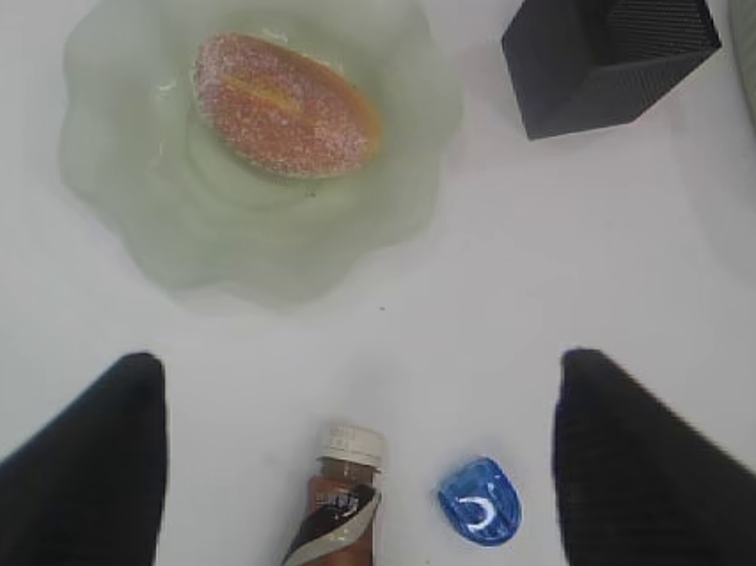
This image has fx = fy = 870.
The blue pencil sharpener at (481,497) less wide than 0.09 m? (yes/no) Yes
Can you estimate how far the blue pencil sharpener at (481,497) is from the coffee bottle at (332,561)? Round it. 0.09 m
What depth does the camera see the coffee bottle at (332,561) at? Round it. 0.41 m
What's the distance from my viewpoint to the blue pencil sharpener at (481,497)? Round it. 0.46 m
